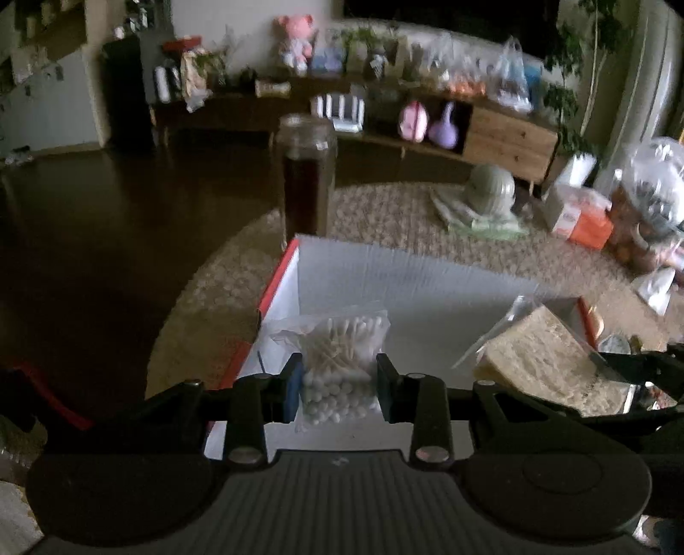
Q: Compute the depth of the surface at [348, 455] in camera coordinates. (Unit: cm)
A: 5.9 centimeters.
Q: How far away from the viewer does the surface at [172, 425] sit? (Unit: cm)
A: It's about 6.6 centimeters away.
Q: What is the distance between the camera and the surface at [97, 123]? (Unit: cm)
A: Around 181.1 centimeters.
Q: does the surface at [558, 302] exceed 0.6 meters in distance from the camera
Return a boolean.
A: False
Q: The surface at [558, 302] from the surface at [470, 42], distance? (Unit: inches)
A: About 70.2 inches, straight-line.
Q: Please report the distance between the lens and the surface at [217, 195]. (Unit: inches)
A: I'd estimate 59.2 inches.
